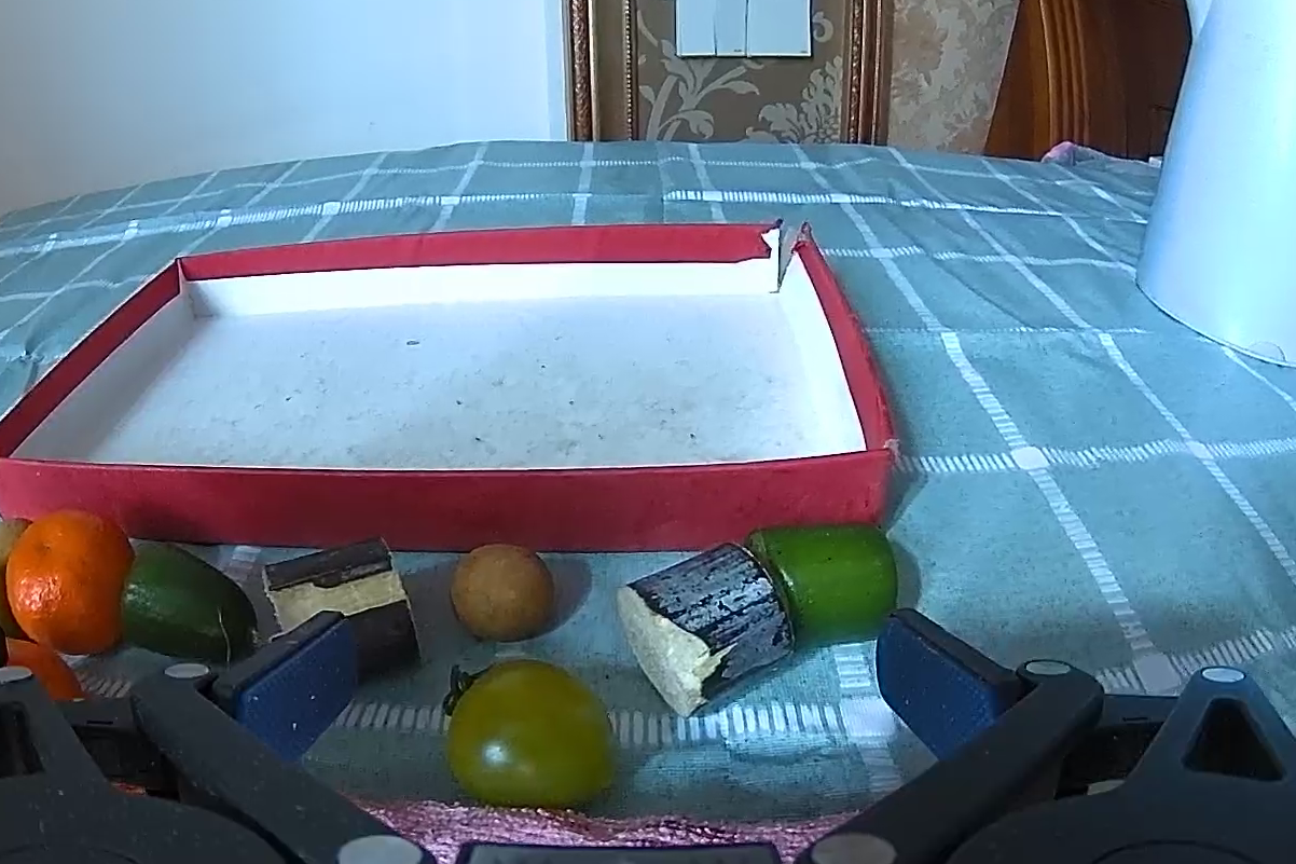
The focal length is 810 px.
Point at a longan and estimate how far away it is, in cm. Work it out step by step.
Pixel: (502, 594)
Opposite edges: (451, 593), (555, 593)
Apparent size = 555 − 451 = 104 px
Real size ≈ 2.7 cm
Depth = focal length × real size / apparent size = 810 × 2.7 / 104 = 21.0 cm
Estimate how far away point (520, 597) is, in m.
0.200
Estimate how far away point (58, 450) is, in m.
0.273
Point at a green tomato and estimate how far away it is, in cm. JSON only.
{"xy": [531, 732], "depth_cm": 15.3}
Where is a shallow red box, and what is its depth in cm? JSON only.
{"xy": [433, 503], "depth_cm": 21.9}
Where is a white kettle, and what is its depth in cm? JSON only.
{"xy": [1284, 163], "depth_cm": 30.2}
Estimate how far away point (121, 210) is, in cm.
60.3
